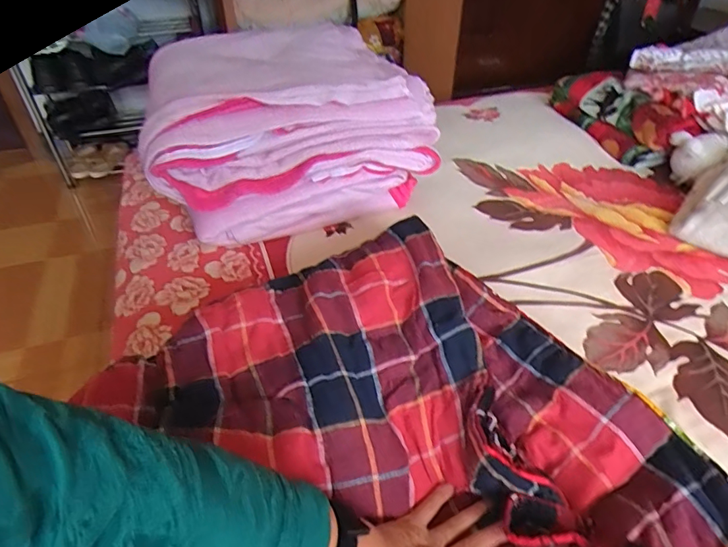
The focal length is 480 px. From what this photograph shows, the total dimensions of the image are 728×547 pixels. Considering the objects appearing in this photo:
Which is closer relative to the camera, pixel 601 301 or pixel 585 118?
pixel 601 301

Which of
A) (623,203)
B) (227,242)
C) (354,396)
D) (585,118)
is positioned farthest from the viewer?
(585,118)

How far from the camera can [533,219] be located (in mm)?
850

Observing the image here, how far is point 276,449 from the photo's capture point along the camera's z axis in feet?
1.405

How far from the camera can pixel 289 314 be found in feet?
1.833

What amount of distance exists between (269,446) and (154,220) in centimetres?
52.3

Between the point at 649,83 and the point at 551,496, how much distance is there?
3.183 ft

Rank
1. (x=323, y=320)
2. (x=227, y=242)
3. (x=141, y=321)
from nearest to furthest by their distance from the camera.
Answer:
1. (x=323, y=320)
2. (x=141, y=321)
3. (x=227, y=242)

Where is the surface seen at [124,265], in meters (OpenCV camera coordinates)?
(-0.374, -0.012, 0.749)

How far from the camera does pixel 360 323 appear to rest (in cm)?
54.0

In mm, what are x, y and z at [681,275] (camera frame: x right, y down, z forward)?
(485, 3, 732)

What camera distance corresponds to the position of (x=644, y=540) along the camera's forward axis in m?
0.409

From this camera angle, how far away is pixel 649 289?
27.70 inches

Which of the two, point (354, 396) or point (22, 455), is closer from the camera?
point (22, 455)

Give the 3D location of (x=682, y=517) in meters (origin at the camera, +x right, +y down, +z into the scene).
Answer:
(0.278, 0.213, 0.416)

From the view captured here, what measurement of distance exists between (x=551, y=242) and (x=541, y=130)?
444 millimetres

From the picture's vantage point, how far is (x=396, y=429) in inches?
19.28

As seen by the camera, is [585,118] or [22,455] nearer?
[22,455]

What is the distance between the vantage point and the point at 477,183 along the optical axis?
3.090 ft

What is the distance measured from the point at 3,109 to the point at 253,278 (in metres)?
1.615

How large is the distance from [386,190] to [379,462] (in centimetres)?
47.7

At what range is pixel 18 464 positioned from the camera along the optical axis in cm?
21.3

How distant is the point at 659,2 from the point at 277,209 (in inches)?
63.52
